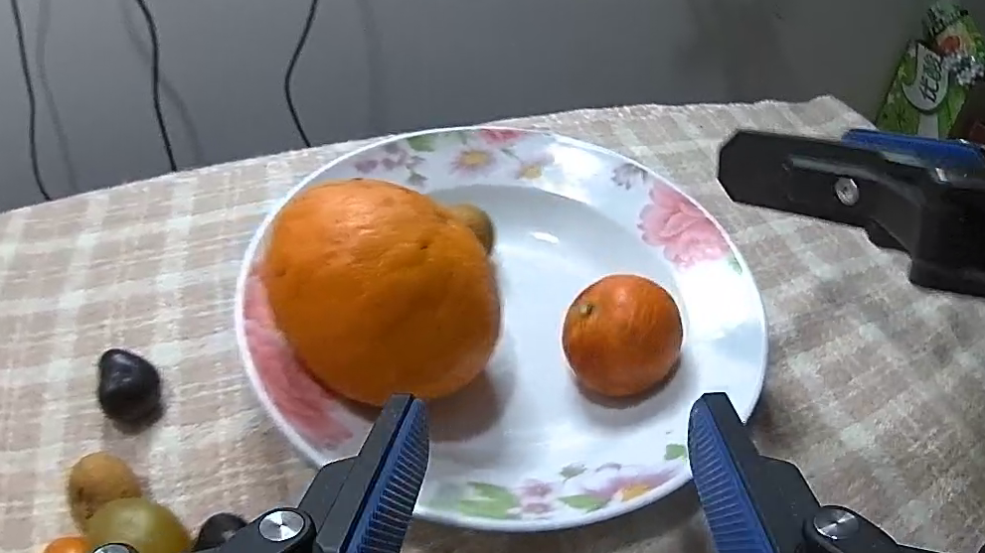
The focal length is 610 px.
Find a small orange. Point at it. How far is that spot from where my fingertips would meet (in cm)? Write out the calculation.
Where the fingertips would meet: at (558, 409), depth ≈ 13.1 cm
Small orange: at (623, 336), depth ≈ 19.1 cm
Ahead = object depth - fingertip depth = 19.1 - 13.1 = 6.0 cm
Right of the fingertips ≈ 2.1 cm
Down from the fingertips ≈ -0.8 cm
Straight-line distance = sqrt(ahead^2 + right^2 + down^2) = sqrt(6.0^2 + 2.1^2 + (-0.8)^2) = 6.4 cm
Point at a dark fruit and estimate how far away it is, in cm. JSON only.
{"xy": [126, 382], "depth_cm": 16.0}
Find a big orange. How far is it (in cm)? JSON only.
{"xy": [383, 291], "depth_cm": 14.4}
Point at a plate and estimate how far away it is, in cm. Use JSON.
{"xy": [711, 276], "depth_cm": 22.6}
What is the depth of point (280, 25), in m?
0.409
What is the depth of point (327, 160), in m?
0.291
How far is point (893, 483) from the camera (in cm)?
19.0
